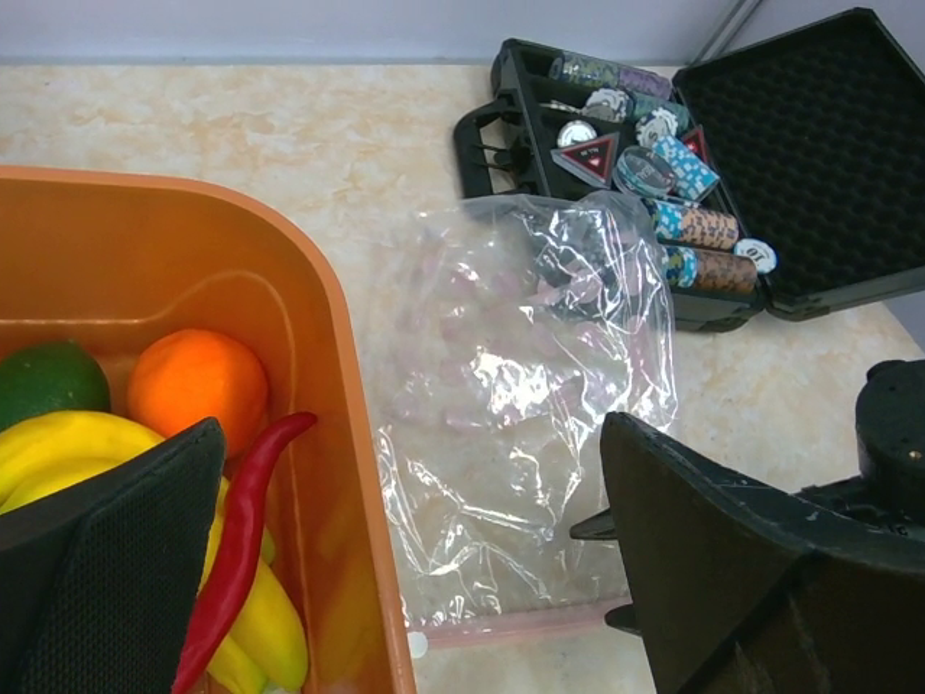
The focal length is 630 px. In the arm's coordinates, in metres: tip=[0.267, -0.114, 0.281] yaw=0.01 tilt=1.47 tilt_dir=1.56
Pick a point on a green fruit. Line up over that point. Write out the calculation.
Green fruit: at (46, 379)
Spot straight below the gripper: (304, 607)
Gap right in the picture ≈ -0.142 m
Gap up in the picture ≈ 0.091 m
Picture right, in the arm's axes = (cos(yaw), sin(yaw)) = (cos(0.01), sin(0.01)) = (1.000, 0.010)
Picture up, in the arm's axes = (-sin(yaw), cos(yaw)) = (-0.010, 1.000)
Move = gap right * picture right + gap up * picture up = -0.142 * (1.000, 0.010) + 0.091 * (-0.010, 1.000) = (-0.143, 0.090) m
New position = tip + move = (0.267, -0.114) + (-0.143, 0.090) = (0.124, -0.024) m
Distance to move = sqrt((-0.143)^2 + 0.090^2) = 0.169 m
Lined up already (within 0.02 m)? 0.169 >= 0.02, so no
